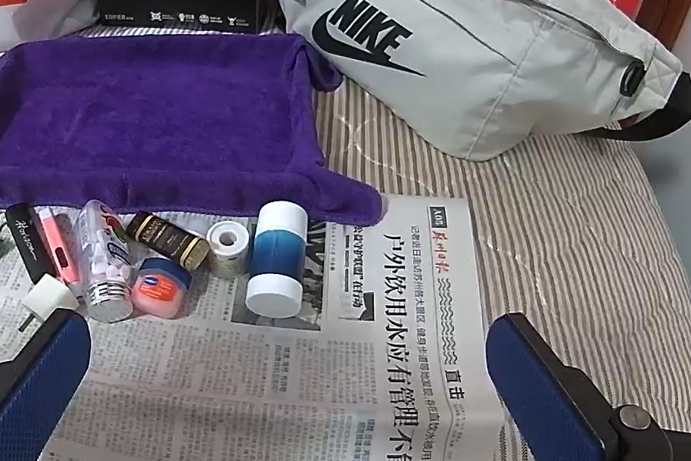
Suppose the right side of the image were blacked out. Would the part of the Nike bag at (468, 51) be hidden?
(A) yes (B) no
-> (A)
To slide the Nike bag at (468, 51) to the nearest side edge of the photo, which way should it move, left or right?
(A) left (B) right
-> (B)
